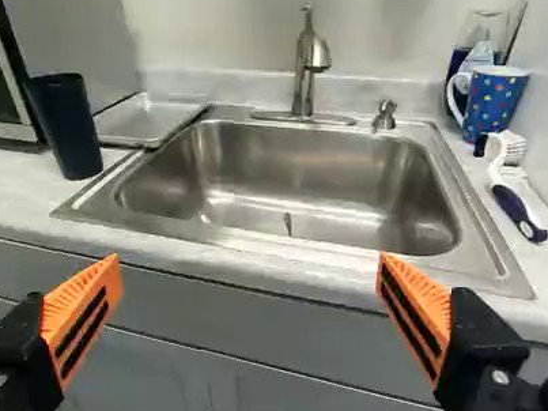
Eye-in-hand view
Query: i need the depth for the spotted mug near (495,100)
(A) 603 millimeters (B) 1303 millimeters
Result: (A)
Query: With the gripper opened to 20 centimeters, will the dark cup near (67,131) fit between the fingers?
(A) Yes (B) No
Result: (A)
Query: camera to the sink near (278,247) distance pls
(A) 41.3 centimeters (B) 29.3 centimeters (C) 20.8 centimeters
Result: (A)
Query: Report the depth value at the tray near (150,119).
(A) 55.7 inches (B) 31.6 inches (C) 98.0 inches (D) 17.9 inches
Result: (B)
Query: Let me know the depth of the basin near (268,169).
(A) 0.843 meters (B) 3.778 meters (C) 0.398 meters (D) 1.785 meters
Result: (A)
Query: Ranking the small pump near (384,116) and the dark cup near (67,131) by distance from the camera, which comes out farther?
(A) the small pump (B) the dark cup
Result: (A)
